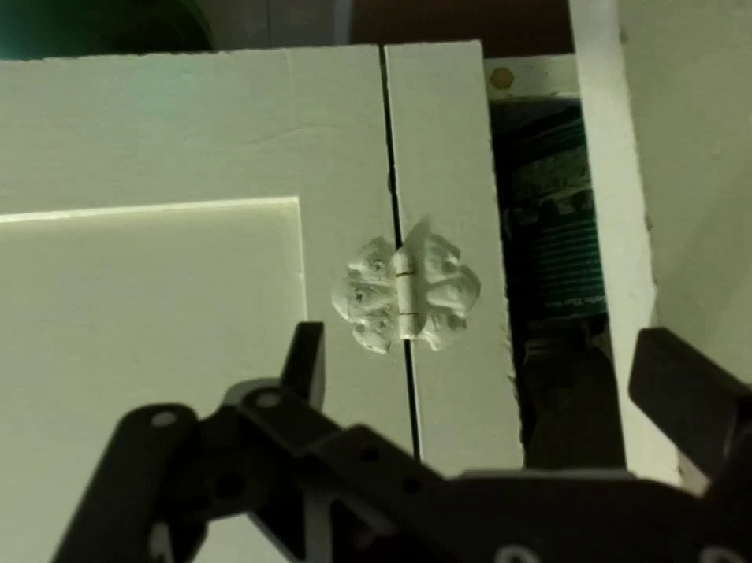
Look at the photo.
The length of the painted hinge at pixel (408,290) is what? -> 6.5 cm
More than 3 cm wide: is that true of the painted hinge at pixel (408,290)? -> yes
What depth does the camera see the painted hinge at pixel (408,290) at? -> 25.0 cm
